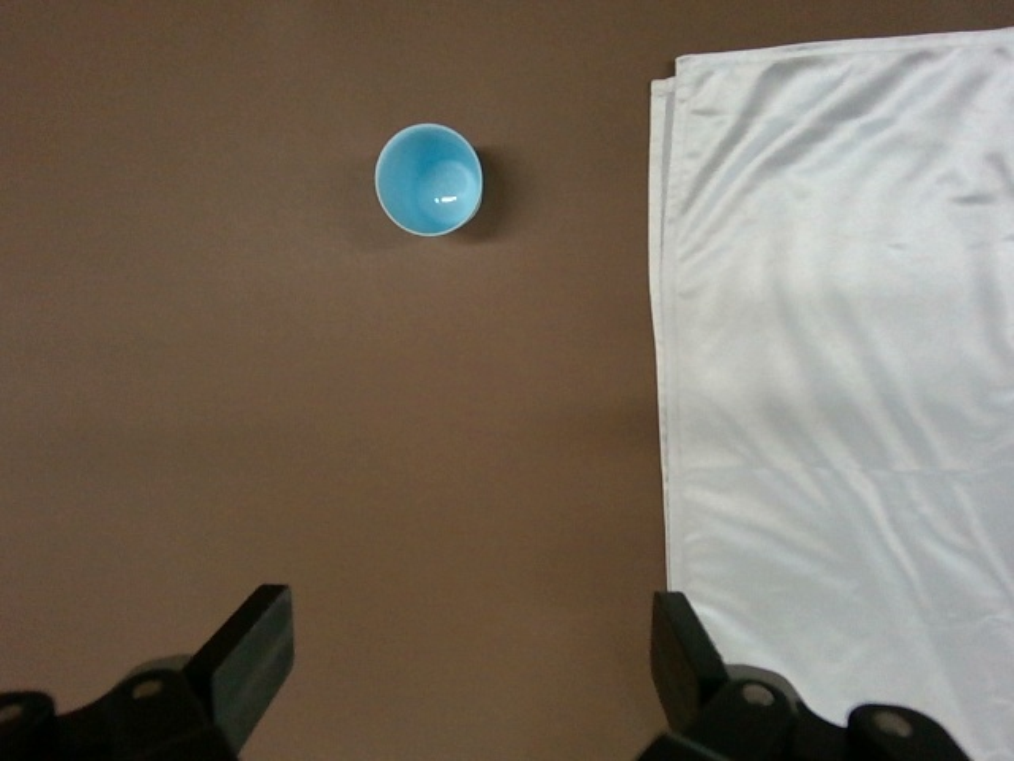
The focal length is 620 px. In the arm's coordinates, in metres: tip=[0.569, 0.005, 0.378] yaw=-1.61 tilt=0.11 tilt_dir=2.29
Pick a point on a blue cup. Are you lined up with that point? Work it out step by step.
Blue cup: at (428, 178)
Going straight down, the gripper lands at: (536, 385)
Gap right in the picture: about -0.085 m
Gap up in the picture: about 0.175 m
Picture right, in the arm's axes = (cos(yaw), sin(yaw)) = (cos(-1.61), sin(-1.61)) = (-0.039, -0.999)
Picture up, in the arm's axes = (-sin(yaw), cos(yaw)) = (0.999, -0.039)
Move = gap right * picture right + gap up * picture up = -0.085 * (-0.039, -0.999) + 0.175 * (0.999, -0.039) = (0.178, 0.078) m
Goal = tip + move = (0.569, 0.005) + (0.178, 0.078) = (0.747, 0.083) m
Distance to move = sqrt(0.178^2 + 0.078^2) = 0.194 m
Lined up (within 0.02 m)? 0.194 >= 0.02, so no
